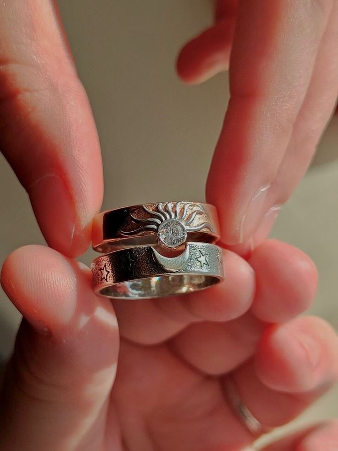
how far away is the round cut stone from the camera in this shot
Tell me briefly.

11.5 cm or so.

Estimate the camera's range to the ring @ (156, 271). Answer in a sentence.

That's 11.4 cm.

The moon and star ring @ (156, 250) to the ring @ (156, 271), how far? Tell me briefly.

Looks like 0.4 cm.

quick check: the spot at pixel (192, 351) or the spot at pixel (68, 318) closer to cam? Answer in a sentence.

The spot at pixel (68, 318) is in front.

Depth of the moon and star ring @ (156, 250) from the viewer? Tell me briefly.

Roughly 11.7 cm.

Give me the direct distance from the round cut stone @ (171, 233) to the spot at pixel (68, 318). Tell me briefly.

Estimated: 2.1 cm.

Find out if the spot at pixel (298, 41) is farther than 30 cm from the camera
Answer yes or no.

no

